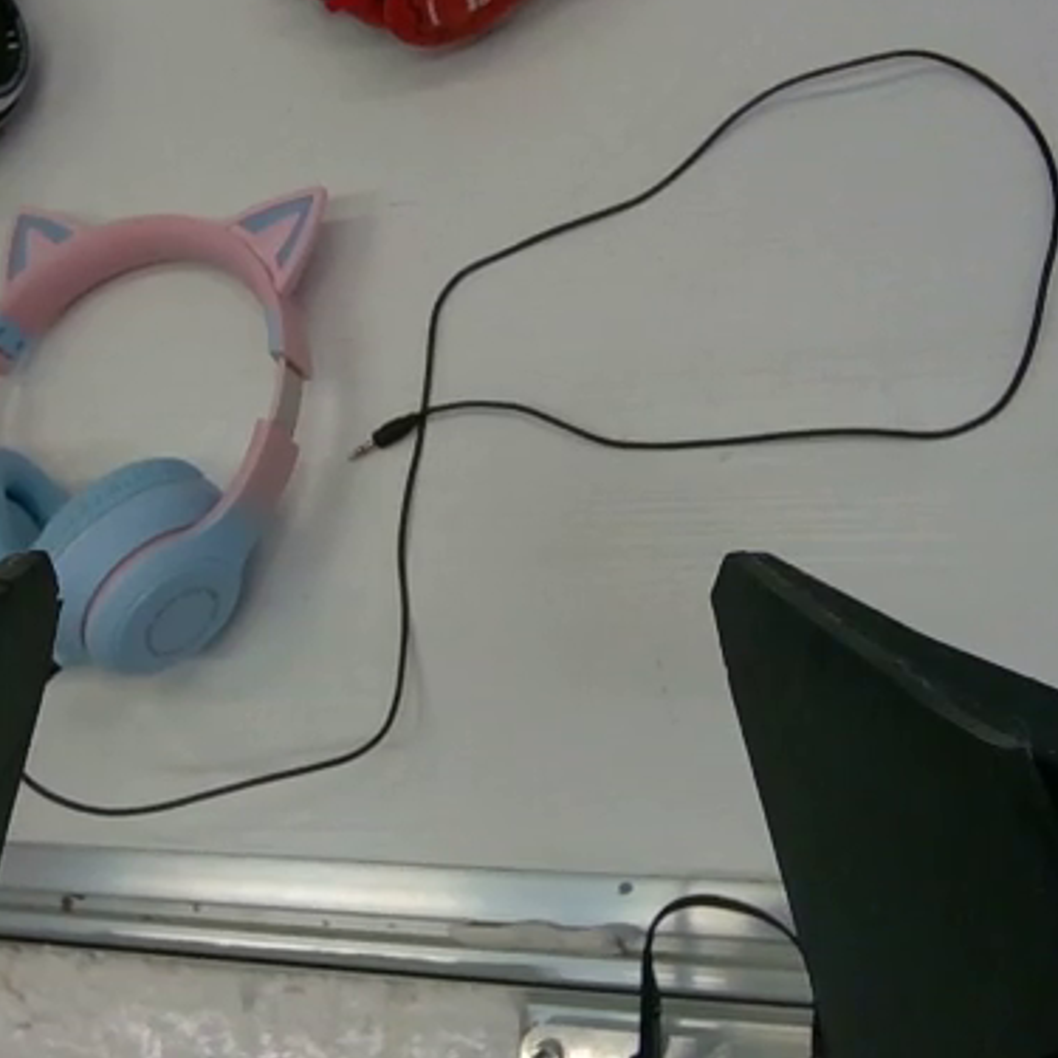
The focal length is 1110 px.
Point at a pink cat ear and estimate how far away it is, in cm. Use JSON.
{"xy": [283, 227], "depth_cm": 48.2}
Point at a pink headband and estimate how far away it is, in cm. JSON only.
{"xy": [57, 258], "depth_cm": 52.8}
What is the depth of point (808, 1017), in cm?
35.0
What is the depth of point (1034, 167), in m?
0.40
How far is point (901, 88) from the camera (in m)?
0.42
